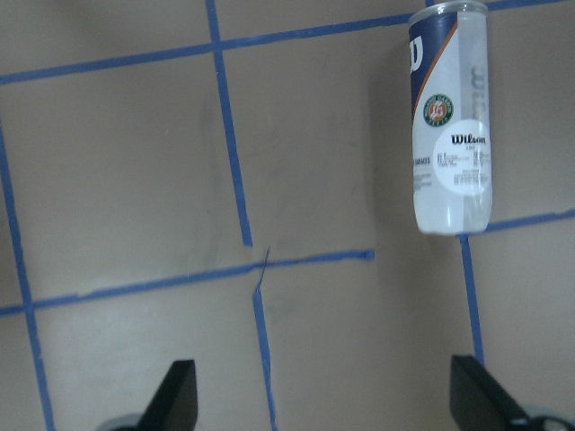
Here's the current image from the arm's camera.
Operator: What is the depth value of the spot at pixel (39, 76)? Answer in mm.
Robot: about 440 mm
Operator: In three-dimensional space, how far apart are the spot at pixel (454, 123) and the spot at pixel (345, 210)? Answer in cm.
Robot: about 14.0 cm
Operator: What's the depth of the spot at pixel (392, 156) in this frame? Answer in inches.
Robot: about 18.1 in
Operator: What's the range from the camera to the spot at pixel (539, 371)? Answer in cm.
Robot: about 47.4 cm
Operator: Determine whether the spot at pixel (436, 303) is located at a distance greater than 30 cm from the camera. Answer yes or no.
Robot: yes
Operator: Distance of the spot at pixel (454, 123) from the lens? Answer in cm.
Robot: about 39.6 cm
